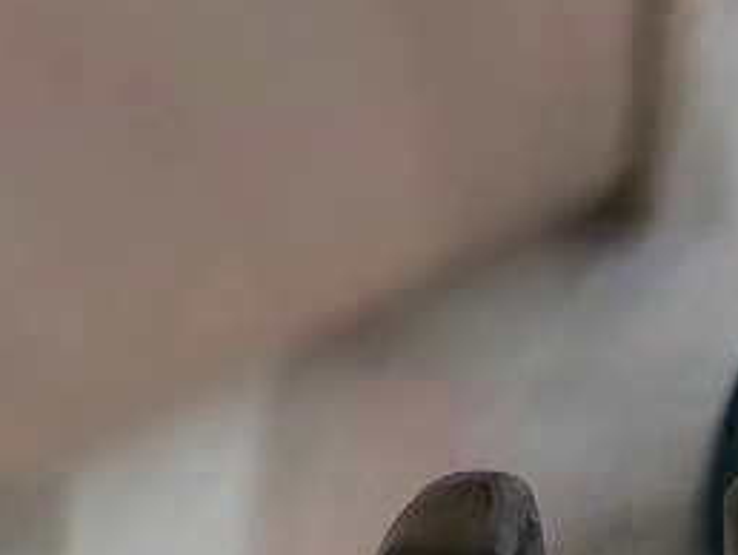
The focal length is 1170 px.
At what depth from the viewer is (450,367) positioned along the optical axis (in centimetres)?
77.6

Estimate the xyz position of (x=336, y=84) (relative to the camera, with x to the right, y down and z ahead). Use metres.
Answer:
(-0.011, -0.074, 0.481)

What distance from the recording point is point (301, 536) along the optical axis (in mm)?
730

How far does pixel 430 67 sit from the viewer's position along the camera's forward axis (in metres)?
0.50

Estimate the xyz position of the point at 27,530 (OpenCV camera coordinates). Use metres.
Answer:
(-0.217, 0.165, 0.778)

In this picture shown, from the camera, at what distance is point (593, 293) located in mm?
780

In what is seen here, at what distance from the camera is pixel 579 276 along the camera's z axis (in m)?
0.79

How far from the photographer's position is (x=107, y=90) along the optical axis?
16.67 inches

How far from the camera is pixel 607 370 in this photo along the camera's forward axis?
0.76m

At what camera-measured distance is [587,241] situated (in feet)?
2.60

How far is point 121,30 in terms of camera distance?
1.315ft
